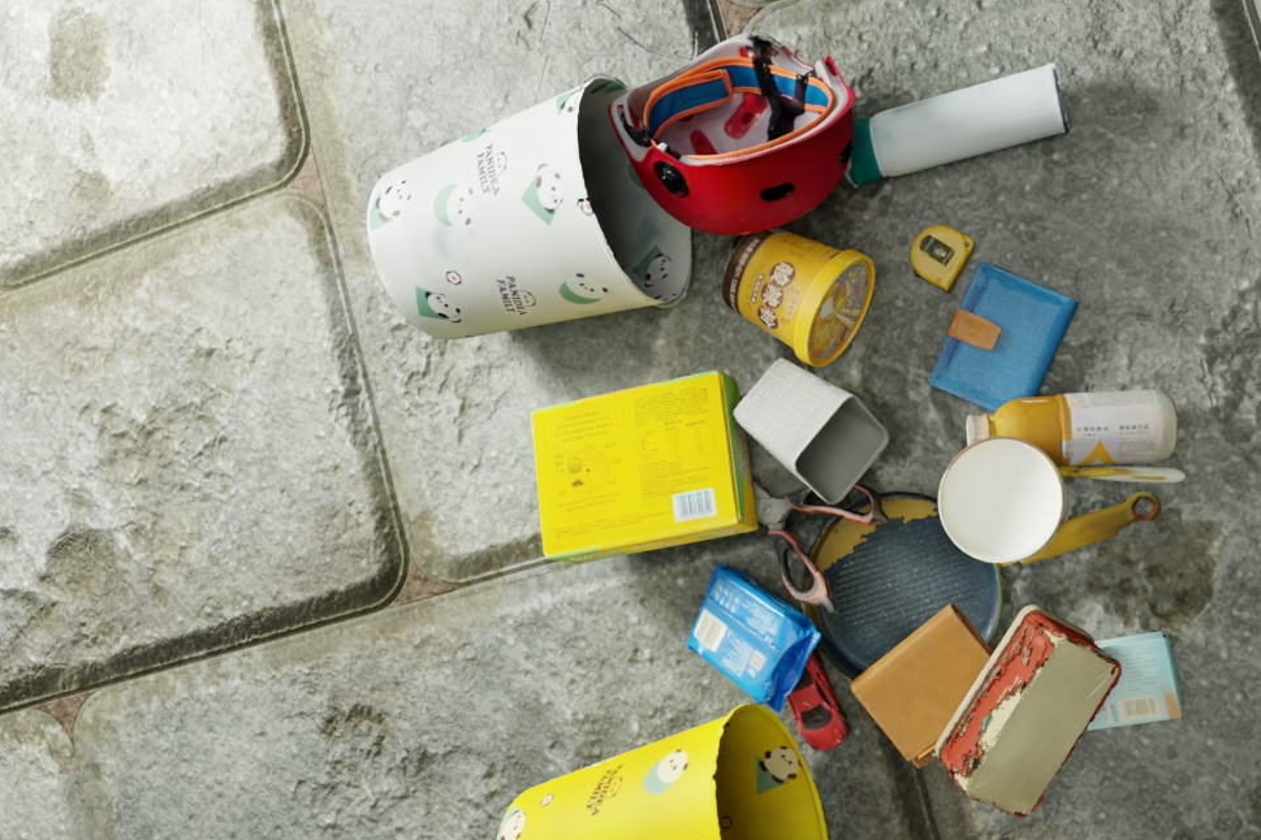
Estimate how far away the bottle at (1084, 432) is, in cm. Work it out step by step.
Opposite edges: (965, 430), (1177, 426)
Physical size across the line of sight ≈ 19.8 cm
Apparent size = √((1177 - 965)² + (430 - 426)²) = 212 px
Focal length ≈ 1190 px
Depth = focal length · physical size / apparent size = 1190 · 19.8 / 212 = 111.1 cm
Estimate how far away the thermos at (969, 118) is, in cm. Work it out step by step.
Opposite edges: (852, 152), (1060, 98)
Physical size across the line of sight ≈ 20.9 cm
Apparent size = √((1060 - 852)² + (152 - 98)²) = 215 px
Depth = focal length · physical size / apparent size = 1190 · 20.9 / 215 = 115.7 cm
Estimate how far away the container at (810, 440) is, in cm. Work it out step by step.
Opposite edges: (757, 379), (866, 472)
Physical size across the line of sight ≈ 13.7 cm
Apparent size = √((866 - 757)² + (472 - 379)²) = 143 px
Depth = focal length · physical size / apparent size = 1190 · 13.7 / 143 = 114.0 cm
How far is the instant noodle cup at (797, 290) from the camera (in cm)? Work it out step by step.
Opposite edges: (724, 272), (864, 318)
Physical size across the line of sight ≈ 14.5 cm
Apparent size = √((864 - 724)² + (318 - 272)²) = 147 px
Depth = focal length · physical size / apparent size = 1190 · 14.5 / 147 = 117.4 cm
